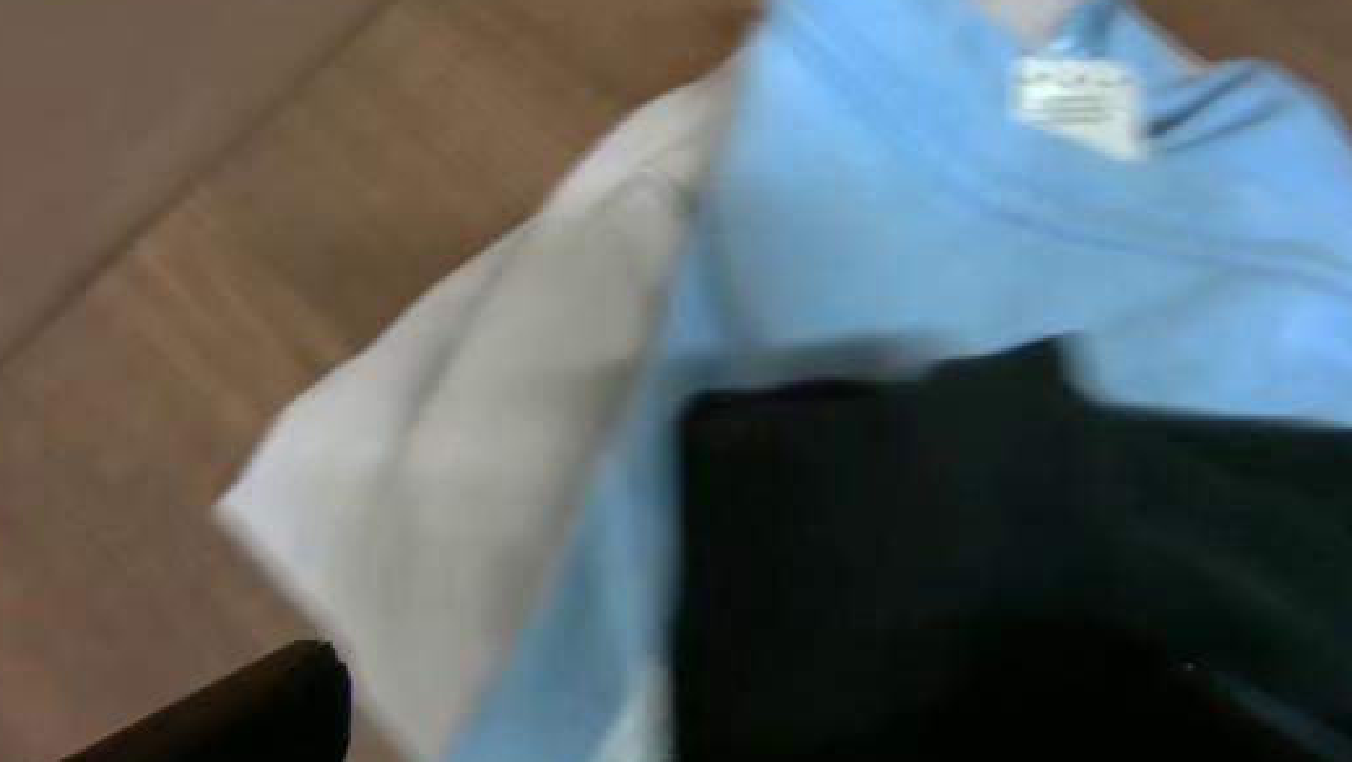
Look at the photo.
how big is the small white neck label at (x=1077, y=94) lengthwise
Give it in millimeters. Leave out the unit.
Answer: 29
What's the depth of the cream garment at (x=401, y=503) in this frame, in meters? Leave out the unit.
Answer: 0.191
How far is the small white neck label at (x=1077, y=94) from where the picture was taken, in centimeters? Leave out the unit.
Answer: 17.8
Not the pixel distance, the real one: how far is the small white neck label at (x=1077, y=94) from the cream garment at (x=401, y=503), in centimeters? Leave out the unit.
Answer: 17.3
